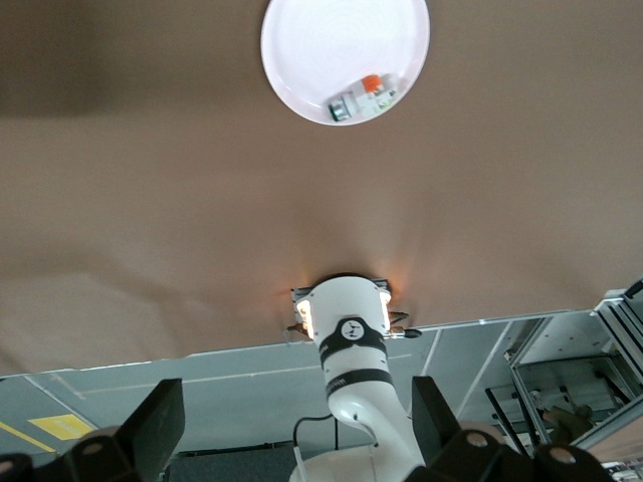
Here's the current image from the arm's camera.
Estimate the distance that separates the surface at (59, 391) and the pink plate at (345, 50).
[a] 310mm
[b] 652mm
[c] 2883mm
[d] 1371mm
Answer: c
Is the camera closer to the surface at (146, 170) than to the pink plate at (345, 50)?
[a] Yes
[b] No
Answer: b
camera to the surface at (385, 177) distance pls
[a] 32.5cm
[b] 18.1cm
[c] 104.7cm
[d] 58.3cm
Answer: d
